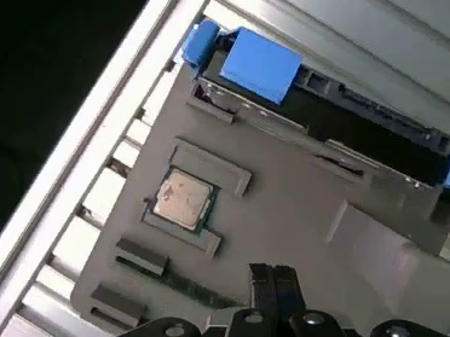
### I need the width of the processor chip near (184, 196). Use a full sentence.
The processor chip near (184, 196) is roughly 3.5 centimeters across.

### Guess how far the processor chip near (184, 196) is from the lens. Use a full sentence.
The estimated depth of the processor chip near (184, 196) from the camera is 32.1 centimeters.

